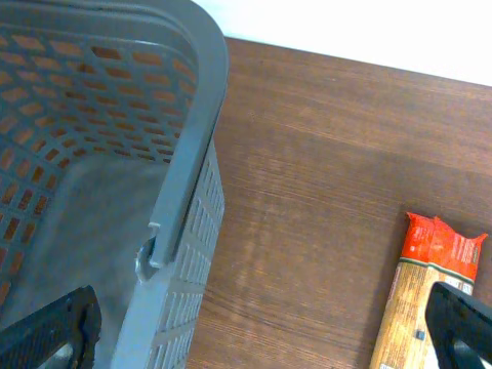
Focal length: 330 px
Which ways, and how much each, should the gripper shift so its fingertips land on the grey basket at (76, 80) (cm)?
left 17.7, up 2.4, forward 24.9

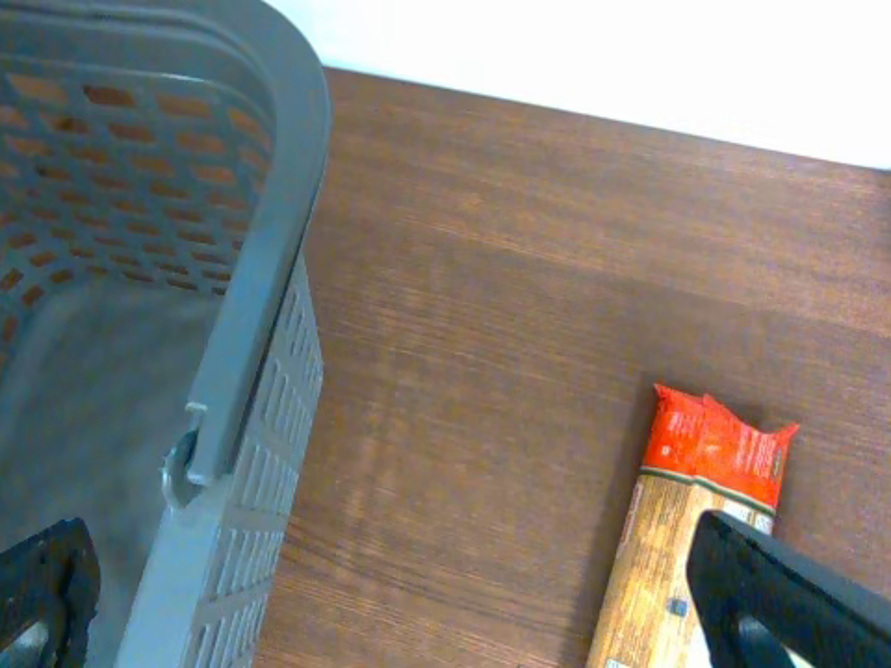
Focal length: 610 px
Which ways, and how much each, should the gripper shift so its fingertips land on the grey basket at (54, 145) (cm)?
left 18.1, up 2.3, forward 25.5

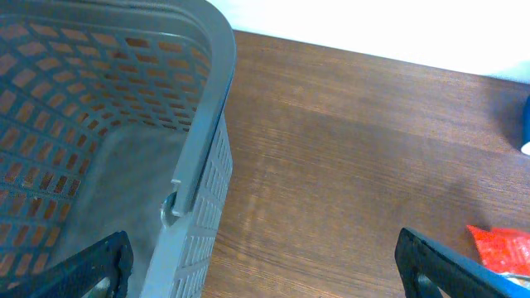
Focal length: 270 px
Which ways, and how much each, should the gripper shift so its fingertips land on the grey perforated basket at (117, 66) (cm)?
left 17.7, up 2.1, forward 25.7

